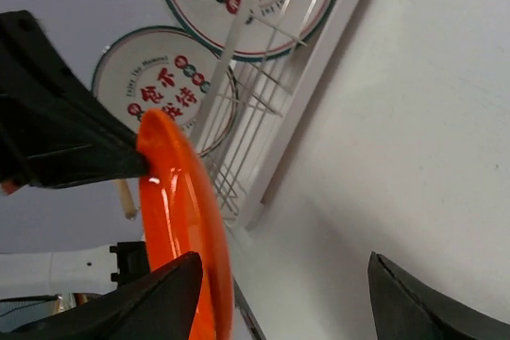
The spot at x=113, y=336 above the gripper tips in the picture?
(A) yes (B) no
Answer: (B)
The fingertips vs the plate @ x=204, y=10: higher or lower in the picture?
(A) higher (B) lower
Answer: (B)
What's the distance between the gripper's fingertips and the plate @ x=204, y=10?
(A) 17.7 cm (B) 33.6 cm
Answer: (B)
